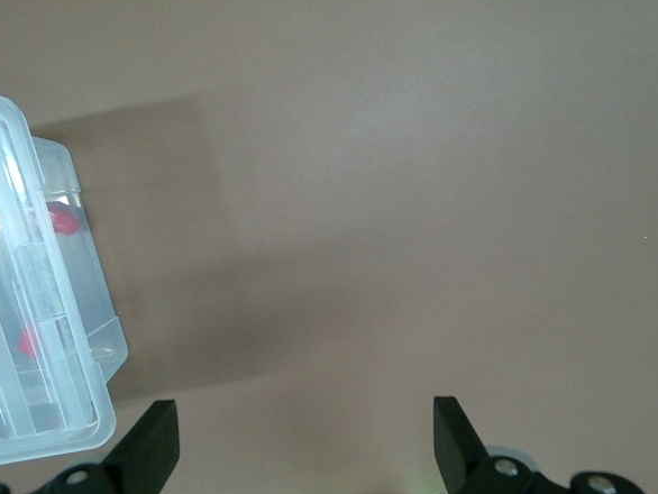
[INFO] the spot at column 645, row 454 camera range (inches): 26.3
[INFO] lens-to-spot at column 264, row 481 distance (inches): 27.5
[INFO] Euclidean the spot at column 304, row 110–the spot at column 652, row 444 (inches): 28.9
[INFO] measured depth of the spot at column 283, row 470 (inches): 27.3
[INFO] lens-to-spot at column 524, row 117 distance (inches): 23.0
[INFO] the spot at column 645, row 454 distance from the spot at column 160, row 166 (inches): 33.7
